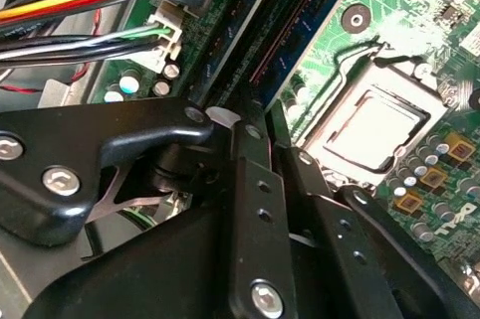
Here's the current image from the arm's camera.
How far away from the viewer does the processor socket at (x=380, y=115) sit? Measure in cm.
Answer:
17.6
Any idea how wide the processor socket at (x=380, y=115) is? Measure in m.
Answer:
0.055
